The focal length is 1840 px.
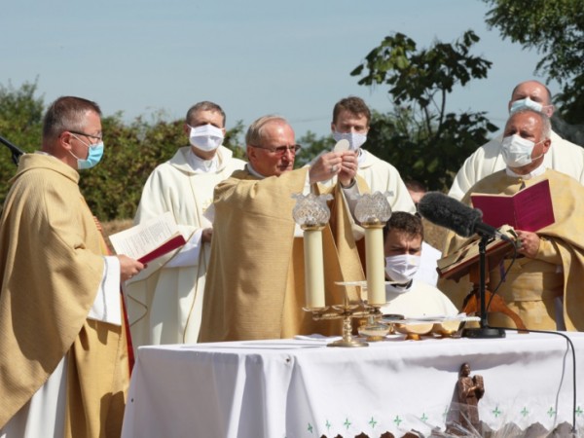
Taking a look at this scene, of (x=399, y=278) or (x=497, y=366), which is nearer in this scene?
(x=497, y=366)

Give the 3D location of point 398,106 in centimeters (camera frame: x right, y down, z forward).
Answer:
(118, -124, 2036)

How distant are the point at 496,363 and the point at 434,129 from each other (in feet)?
43.7

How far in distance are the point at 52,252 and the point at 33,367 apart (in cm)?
58

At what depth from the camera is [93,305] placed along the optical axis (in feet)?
30.7

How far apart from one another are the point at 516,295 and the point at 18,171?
2.79 metres

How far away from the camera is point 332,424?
691 centimetres

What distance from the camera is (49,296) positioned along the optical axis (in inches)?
361

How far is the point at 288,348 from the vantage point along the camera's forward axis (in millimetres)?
7140

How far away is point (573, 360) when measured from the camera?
7.74 metres

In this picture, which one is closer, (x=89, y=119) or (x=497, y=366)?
(x=497, y=366)

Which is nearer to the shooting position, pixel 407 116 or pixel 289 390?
pixel 289 390

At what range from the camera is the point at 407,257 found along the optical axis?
30.5 ft

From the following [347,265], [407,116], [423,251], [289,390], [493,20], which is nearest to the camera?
[289,390]

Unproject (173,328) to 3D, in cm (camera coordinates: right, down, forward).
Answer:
(-85, 78, 1321)

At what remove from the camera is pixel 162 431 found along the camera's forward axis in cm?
760

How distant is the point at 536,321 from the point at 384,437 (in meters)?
3.16

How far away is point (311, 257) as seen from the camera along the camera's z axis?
737 cm

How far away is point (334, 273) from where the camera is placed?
904 cm

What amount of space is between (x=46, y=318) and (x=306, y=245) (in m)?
2.21

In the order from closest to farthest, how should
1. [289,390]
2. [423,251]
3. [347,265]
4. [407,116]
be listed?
[289,390] < [347,265] < [423,251] < [407,116]

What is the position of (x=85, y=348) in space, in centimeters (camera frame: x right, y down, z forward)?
(-105, 66, 938)

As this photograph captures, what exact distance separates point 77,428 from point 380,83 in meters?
10.8
